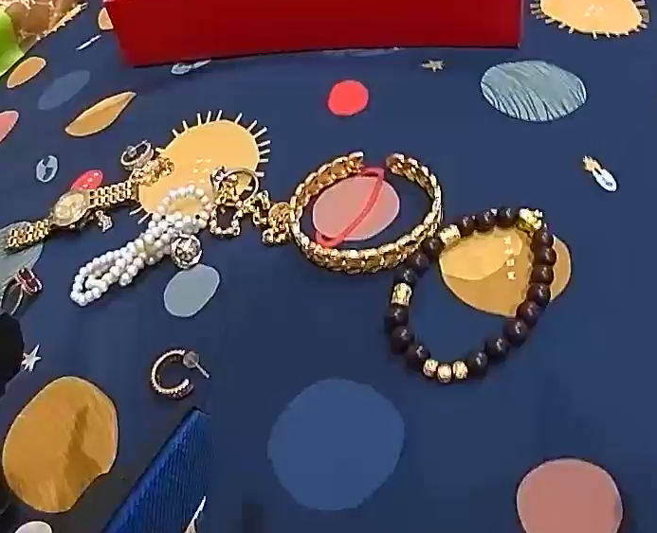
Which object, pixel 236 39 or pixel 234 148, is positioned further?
pixel 236 39

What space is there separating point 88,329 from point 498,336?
0.157 m

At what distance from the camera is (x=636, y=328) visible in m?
0.172

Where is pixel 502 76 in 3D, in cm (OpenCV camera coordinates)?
(8.1, -9.2, 26.2)

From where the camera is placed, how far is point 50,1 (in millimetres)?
454

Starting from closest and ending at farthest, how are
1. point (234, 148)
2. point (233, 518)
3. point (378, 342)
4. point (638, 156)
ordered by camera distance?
point (233, 518) → point (378, 342) → point (638, 156) → point (234, 148)

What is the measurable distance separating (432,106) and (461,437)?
156 millimetres

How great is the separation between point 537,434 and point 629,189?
0.110m

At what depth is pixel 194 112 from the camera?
0.978 feet

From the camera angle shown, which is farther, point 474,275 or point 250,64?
point 250,64

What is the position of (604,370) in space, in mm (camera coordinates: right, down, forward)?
(84, 33, 166)

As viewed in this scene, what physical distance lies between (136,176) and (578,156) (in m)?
0.204

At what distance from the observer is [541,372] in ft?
0.562

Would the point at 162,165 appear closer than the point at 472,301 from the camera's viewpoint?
No

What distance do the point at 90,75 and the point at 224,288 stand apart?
228 mm

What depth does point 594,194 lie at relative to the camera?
0.688ft

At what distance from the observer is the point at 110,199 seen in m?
0.262

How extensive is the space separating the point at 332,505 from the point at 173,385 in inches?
2.81

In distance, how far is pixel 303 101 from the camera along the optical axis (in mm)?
281

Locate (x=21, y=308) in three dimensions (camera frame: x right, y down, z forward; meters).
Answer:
(-0.140, 0.019, 0.238)

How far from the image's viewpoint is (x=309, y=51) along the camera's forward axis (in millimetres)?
309

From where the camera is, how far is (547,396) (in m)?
0.166

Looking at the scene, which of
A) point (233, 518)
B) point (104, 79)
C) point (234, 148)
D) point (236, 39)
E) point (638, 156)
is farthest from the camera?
point (104, 79)
